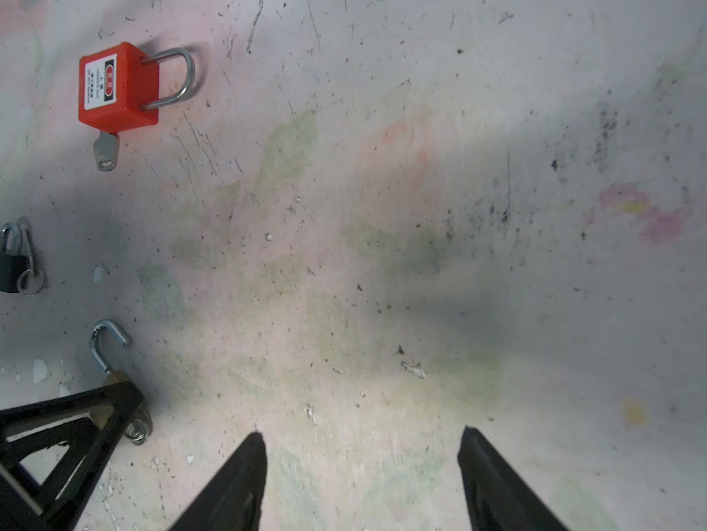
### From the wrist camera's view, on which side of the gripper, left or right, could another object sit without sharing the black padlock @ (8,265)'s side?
right

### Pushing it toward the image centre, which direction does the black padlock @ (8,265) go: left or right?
right

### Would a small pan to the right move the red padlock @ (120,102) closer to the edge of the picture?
yes

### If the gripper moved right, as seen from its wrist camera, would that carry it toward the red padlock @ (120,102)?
no

